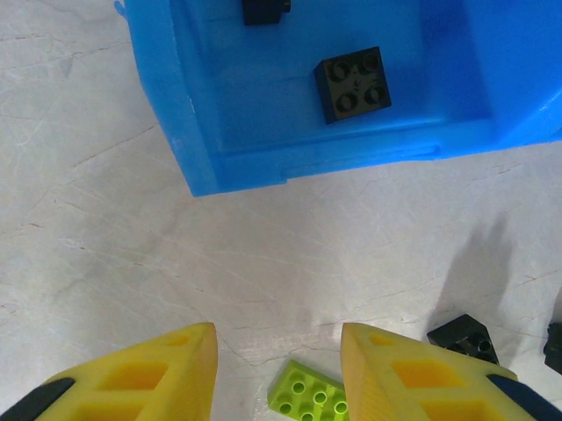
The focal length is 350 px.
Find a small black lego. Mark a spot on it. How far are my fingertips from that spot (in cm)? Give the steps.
Where the fingertips would meet: pixel (278, 342), depth ~ 9.3 cm
Small black lego: pixel (349, 79), depth ~ 18.2 cm
Forward = object depth - fingertip depth = 18.2 - 9.3 = 8.9 cm
Right of the fingertips ~ 3.8 cm
Down from the fingertips ~ -10.5 cm
Distance = sqrt(forward**2 + right**2 + down**2) = sqrt(8.9**2 + 3.8**2 + (-10.5)**2) = 14.3 cm
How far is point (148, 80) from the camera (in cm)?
8.8
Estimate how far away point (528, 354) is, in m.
0.245
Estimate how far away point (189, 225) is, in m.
0.203
